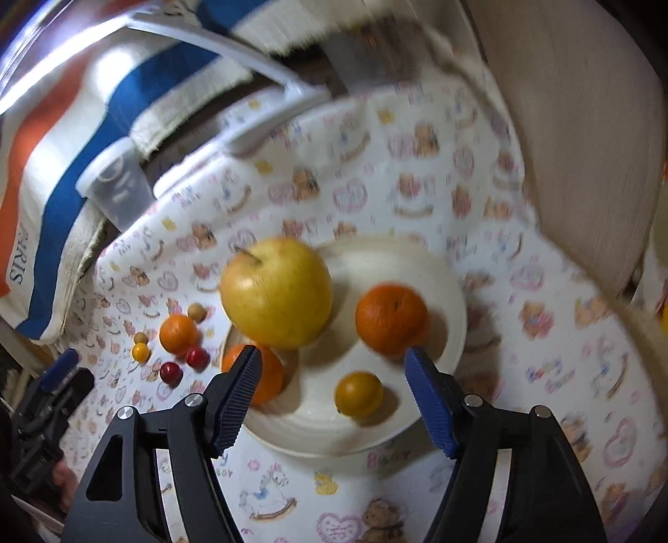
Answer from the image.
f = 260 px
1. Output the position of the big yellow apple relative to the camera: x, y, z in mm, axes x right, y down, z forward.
-38, 5, 163
